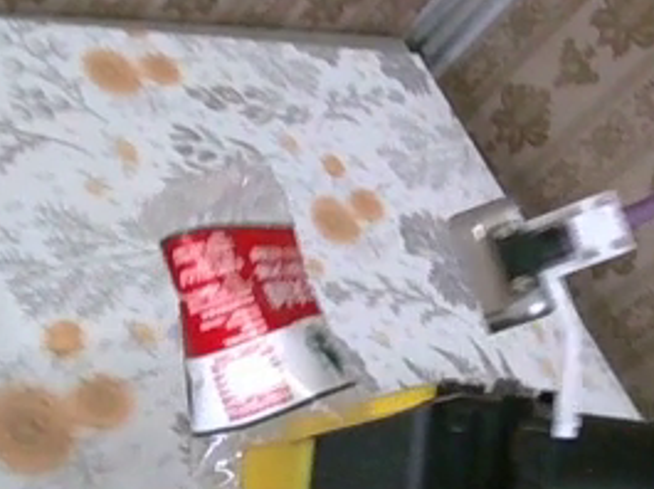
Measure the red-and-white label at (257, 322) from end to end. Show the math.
Real size ≈ 6.2 cm
Edges: (242, 229), (273, 416)
Apparent size = √((273 − 242)² + (416 − 229)²) = 190 px
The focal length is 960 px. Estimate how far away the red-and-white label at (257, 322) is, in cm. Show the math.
Depth = focal length × real size / apparent size = 960 × 6.2 / 190 = 31.3 cm
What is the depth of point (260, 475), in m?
0.302
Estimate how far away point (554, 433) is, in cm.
29.8
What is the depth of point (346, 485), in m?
0.288
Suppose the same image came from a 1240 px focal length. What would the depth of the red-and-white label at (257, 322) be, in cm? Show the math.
Depth = focal length × real size / apparent size = 1240 × 6.2 / 190 = 40.5 cm
